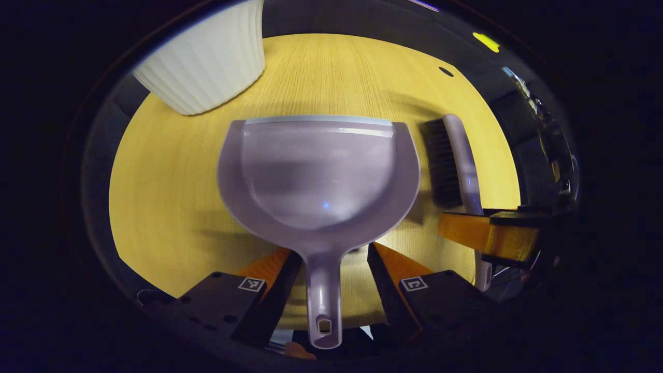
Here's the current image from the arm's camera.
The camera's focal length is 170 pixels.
Which has the larger distance to the camera, the surface at (439, 277) or the pale lilac translucent plastic dustpan at (318, 171)? pale lilac translucent plastic dustpan at (318, 171)
Range to the surface at (316, 169) in mm? Number only. 164
Of the surface at (391, 284) and the surface at (286, 190), which sits deeper in the scene? surface at (286, 190)
please estimate depth for the surface at (257, 161)
(in mm) Number only. 157
How far apart are the surface at (439, 277) and the pale lilac translucent plastic dustpan at (318, 171) in real space, point to point in mm? Number only. 147
